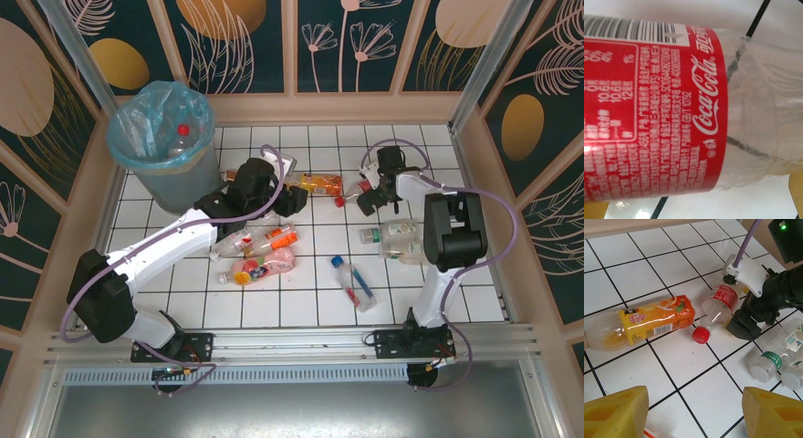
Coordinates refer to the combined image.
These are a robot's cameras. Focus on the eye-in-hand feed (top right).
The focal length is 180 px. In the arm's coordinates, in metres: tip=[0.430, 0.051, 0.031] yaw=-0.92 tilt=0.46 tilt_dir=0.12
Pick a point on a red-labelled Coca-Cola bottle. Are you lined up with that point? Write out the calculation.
Red-labelled Coca-Cola bottle: at (641, 114)
Spot straight below the gripper: (692, 165)
Offset right in the image ≈ -0.025 m
Offset up in the image ≈ 0.038 m
Image right, in the arm's axes = (cos(yaw), sin(yaw)) = (cos(-0.92), sin(-0.92)) = (0.606, -0.796)
Image up, in the arm's axes = (-sin(yaw), cos(yaw)) = (0.796, 0.606)
Move = offset right × image right + offset up × image up = -0.025 × (0.606, -0.796) + 0.038 × (0.796, 0.606) = (0.015, 0.043) m
New position = tip + move = (0.430, 0.051) + (0.015, 0.043) = (0.445, 0.094) m
Distance to move = √(0.015² + 0.043²) = 0.046 m
Lined up (within 0.02 m)? 0.046 ≥ 0.02, so no
